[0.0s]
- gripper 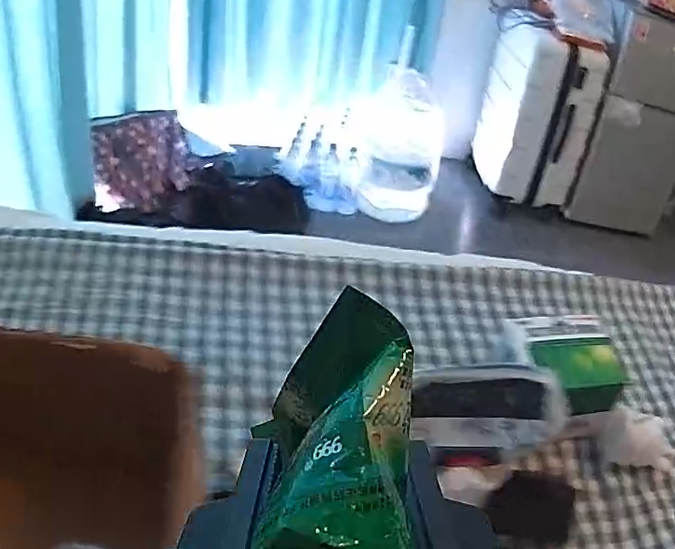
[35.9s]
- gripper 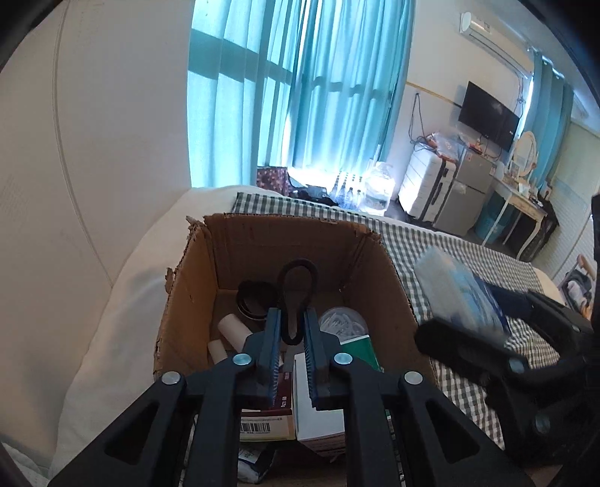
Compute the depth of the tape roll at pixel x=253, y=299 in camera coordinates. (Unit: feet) Roughly 1 foot
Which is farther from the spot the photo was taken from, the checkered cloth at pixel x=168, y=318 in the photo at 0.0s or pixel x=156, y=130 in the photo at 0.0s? Pixel x=156, y=130 in the photo at 0.0s
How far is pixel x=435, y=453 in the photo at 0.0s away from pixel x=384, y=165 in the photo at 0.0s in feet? Roughly 4 feet
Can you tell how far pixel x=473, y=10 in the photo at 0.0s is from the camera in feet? Roughly 6 feet
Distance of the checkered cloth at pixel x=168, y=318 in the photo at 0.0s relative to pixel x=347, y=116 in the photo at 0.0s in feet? Roughly 5 feet
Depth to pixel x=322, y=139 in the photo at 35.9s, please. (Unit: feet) Roughly 6 feet
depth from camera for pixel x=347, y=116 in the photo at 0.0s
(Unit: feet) Roughly 6 feet
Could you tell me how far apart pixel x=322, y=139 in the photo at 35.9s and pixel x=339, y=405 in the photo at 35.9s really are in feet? Roughly 7 feet
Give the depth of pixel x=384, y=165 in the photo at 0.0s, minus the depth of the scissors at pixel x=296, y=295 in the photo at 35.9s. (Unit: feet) 4 feet
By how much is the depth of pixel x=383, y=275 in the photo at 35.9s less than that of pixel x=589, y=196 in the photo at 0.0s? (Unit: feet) 5 feet
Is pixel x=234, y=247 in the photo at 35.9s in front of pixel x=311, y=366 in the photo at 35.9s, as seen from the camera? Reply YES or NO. NO
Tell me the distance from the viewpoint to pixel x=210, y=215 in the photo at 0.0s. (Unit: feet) Roughly 5 feet
